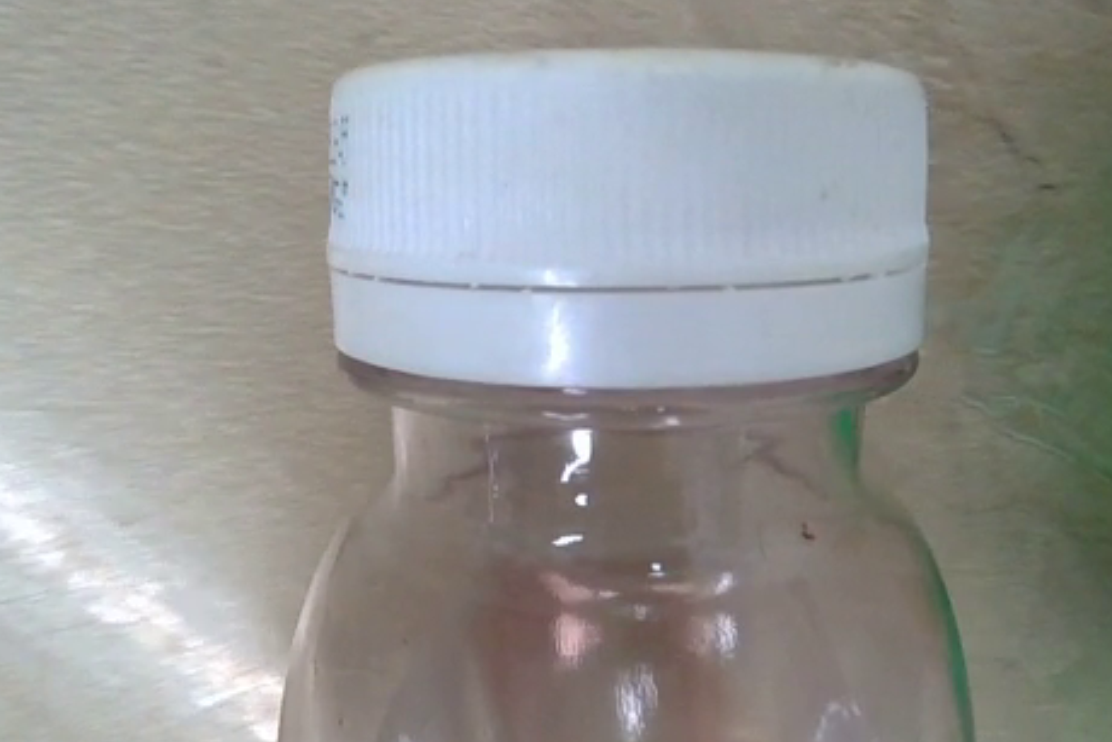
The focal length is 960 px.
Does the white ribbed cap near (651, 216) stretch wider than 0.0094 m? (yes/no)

Yes.

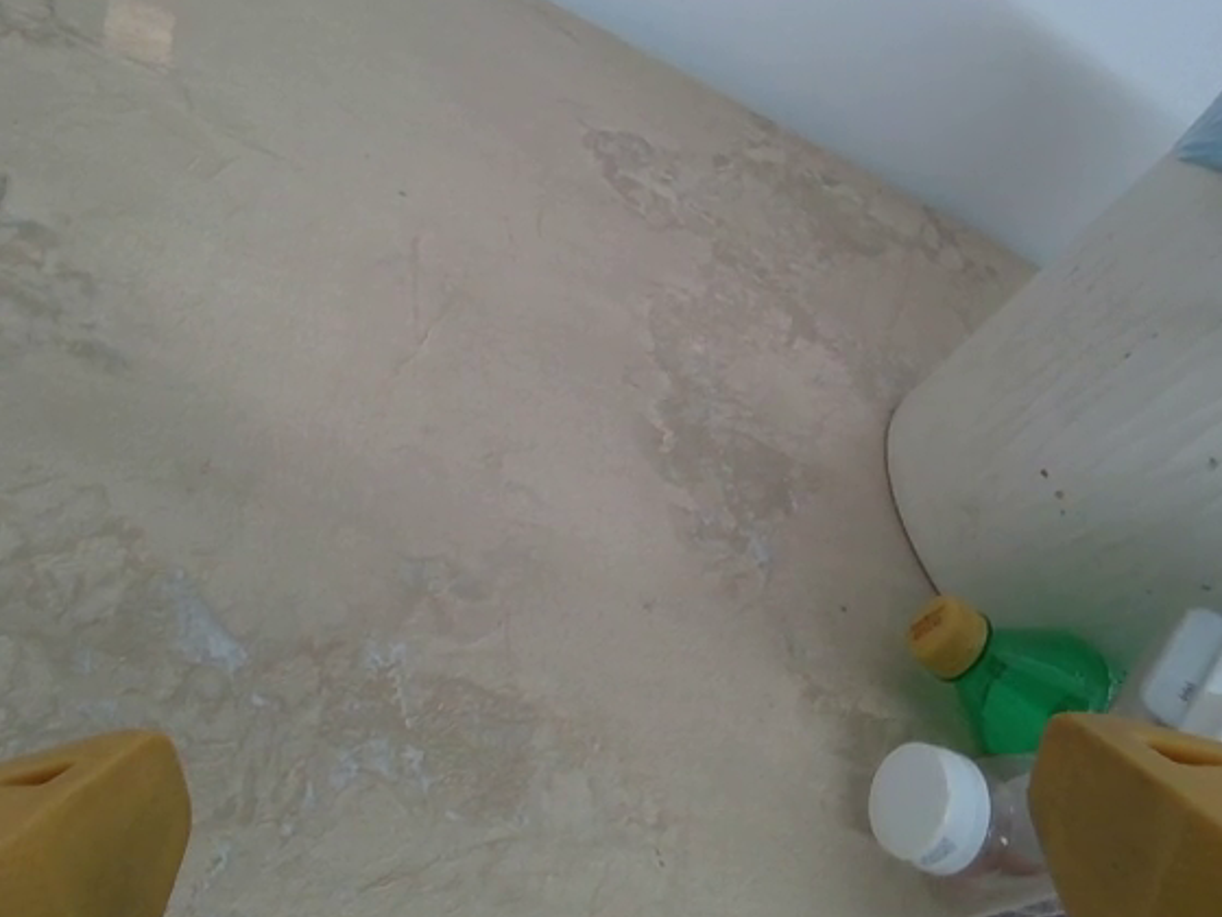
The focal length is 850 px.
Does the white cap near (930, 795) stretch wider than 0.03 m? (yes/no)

Yes.

